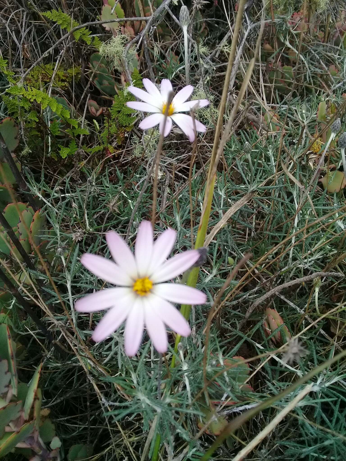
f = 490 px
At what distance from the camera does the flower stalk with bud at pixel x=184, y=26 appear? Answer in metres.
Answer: Roughly 0.250 metres
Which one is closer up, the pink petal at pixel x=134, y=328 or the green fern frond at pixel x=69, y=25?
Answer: The pink petal
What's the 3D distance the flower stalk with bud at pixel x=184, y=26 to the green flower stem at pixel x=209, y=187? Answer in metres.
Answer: Roughly 0.115 metres
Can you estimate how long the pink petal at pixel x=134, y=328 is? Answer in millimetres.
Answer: Roughly 18 millimetres
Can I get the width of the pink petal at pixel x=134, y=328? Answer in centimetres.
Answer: Roughly 0.6 centimetres
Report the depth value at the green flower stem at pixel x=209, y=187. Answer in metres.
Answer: Roughly 0.175 metres
